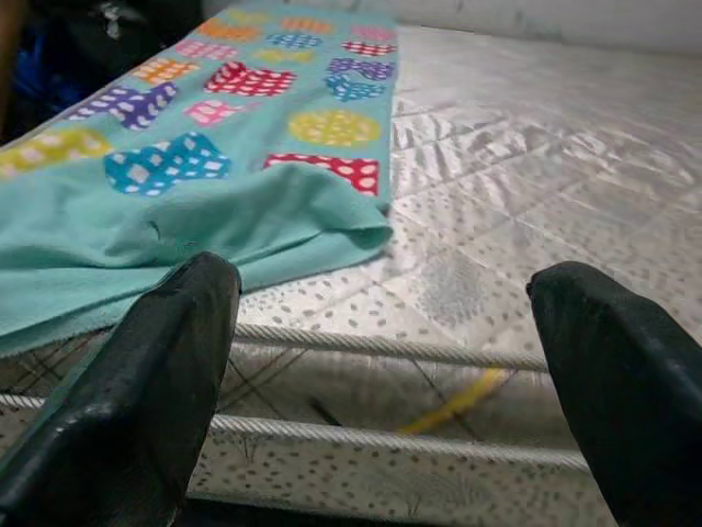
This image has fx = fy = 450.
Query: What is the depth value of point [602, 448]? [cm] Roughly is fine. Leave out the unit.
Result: 8
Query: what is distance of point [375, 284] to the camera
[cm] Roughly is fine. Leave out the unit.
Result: 39
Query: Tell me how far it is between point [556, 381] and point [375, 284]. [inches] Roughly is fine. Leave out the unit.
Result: 12
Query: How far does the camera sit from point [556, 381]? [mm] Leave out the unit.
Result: 94
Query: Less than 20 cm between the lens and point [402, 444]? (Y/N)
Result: N
